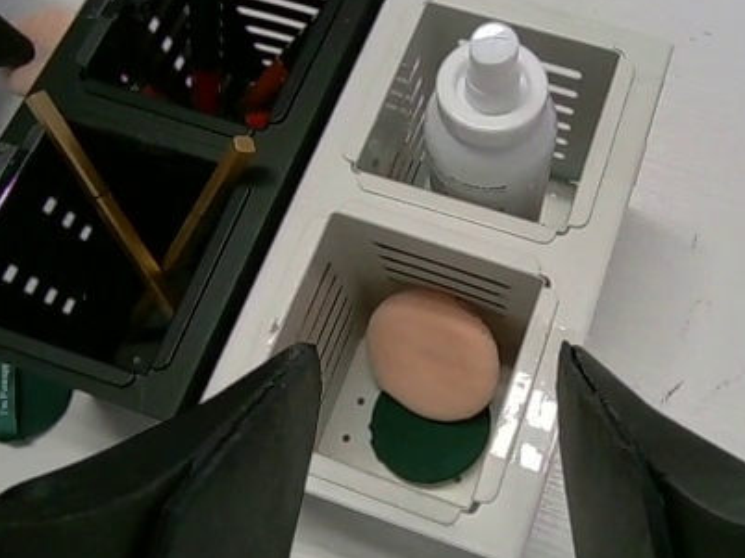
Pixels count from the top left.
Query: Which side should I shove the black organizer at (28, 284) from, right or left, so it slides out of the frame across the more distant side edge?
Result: Left
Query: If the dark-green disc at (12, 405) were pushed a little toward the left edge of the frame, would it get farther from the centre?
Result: Yes
